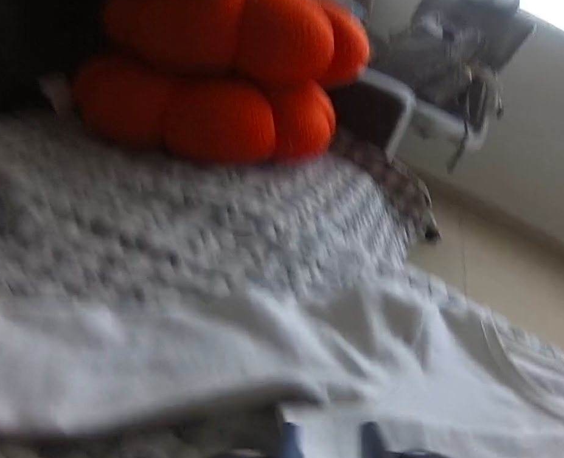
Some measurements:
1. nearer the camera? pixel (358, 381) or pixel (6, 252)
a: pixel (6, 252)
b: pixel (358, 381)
b: pixel (358, 381)
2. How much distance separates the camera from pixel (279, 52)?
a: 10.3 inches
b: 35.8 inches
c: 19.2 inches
c: 19.2 inches
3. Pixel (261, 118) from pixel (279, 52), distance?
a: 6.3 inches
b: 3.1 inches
b: 3.1 inches
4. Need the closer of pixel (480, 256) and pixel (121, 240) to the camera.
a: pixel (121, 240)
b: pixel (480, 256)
a: pixel (121, 240)
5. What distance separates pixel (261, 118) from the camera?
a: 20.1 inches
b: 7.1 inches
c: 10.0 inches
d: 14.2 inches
a: 20.1 inches
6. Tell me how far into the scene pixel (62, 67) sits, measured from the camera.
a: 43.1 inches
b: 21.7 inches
b: 21.7 inches
